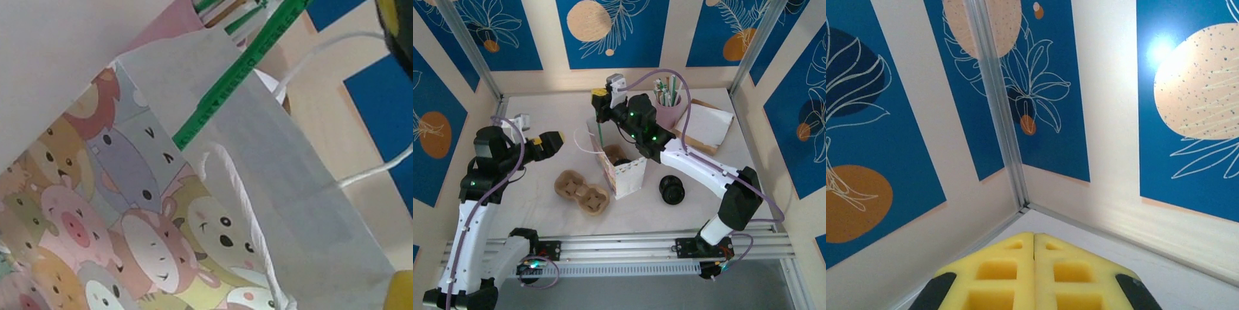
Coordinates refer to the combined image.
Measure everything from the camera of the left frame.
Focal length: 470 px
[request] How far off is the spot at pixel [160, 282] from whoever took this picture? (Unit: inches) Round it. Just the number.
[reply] 11
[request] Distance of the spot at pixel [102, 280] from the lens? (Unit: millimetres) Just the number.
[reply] 309
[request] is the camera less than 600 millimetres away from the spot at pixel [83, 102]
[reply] Yes
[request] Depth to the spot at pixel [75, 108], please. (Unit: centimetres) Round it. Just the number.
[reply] 25
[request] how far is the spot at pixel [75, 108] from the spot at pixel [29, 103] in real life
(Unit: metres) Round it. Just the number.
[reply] 0.29
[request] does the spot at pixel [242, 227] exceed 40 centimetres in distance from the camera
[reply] No
